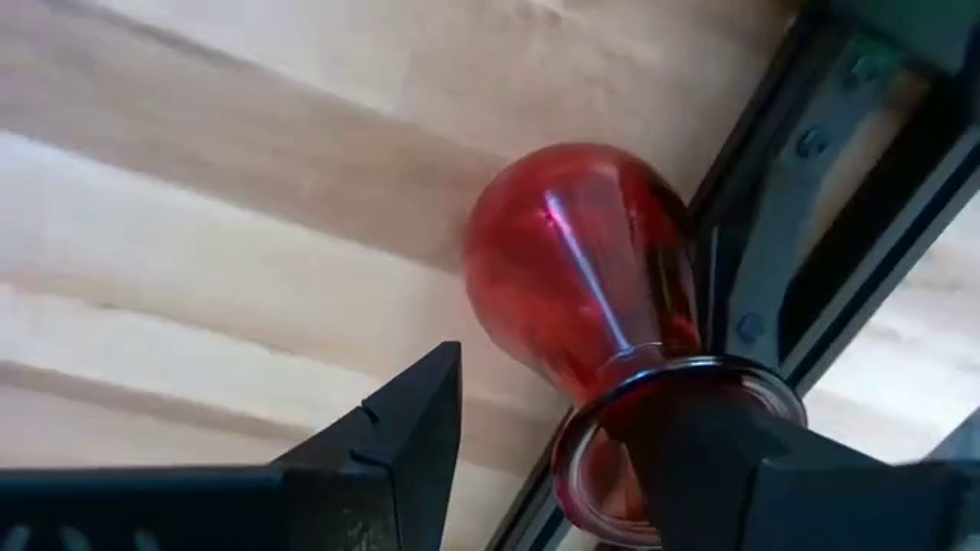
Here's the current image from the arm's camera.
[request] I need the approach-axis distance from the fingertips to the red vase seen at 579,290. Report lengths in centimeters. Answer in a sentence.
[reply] In the gripper's forward direction, the gap from the tips to the red vase seen at 579,290 measures 0.6 centimeters.
